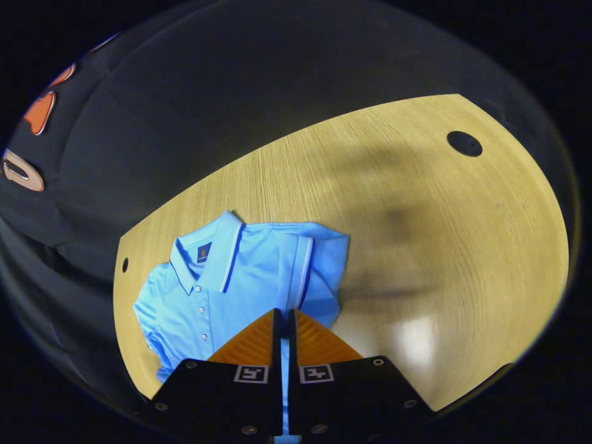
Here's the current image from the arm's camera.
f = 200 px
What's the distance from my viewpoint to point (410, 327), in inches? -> 5.2 inches
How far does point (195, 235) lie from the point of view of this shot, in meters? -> 0.283 meters
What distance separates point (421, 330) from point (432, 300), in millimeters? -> 33 millimeters
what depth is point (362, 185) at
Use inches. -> 8.2 inches
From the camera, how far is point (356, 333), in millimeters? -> 151 millimeters
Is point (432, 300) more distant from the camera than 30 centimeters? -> no
